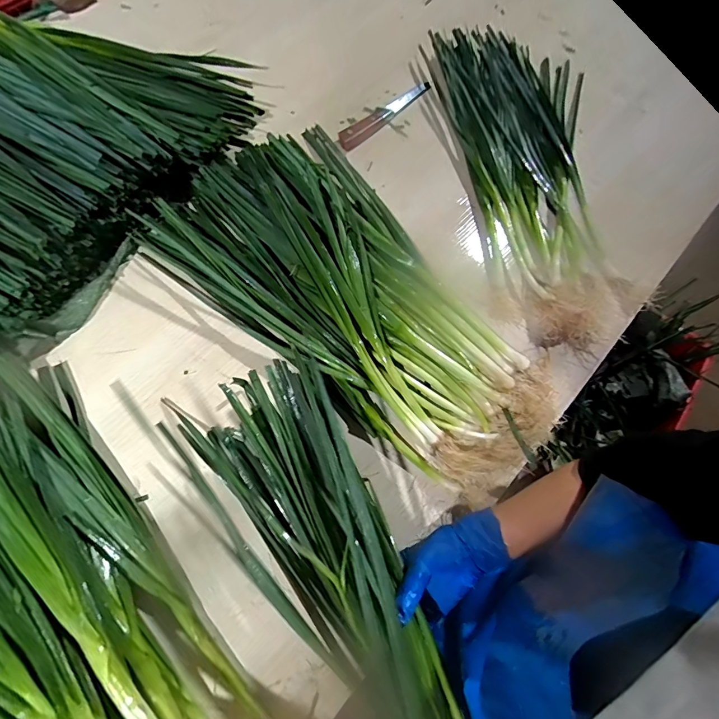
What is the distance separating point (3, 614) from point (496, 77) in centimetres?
104.3

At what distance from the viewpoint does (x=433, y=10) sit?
82.9 cm

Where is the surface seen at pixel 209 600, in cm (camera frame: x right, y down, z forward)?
(-17.2, 27.5, 45.9)

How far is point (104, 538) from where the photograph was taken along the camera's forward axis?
1.474 ft

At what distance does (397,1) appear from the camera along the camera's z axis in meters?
0.85

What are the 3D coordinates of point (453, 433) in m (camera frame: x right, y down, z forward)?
(0.128, 0.100, 0.544)

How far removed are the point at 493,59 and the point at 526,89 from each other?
0.10m

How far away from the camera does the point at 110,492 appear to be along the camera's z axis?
471mm

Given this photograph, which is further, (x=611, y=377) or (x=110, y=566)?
(x=611, y=377)

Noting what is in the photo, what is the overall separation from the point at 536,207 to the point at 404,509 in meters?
0.53

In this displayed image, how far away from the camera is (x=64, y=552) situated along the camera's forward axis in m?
0.42

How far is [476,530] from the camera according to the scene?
16.92 inches

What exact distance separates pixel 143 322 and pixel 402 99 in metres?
0.59

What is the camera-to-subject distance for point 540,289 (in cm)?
62.3

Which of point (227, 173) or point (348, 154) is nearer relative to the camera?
point (227, 173)

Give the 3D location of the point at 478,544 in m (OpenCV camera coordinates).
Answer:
(0.125, 0.195, 0.423)

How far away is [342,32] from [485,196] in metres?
0.47

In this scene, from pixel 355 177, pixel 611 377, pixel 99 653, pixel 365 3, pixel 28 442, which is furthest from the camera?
pixel 611 377

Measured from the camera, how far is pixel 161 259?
595mm

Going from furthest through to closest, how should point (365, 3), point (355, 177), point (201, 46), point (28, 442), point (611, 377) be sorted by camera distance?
point (611, 377)
point (365, 3)
point (201, 46)
point (355, 177)
point (28, 442)

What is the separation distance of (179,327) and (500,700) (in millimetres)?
531

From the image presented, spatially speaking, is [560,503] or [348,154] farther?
[348,154]

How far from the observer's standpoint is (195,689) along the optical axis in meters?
0.43
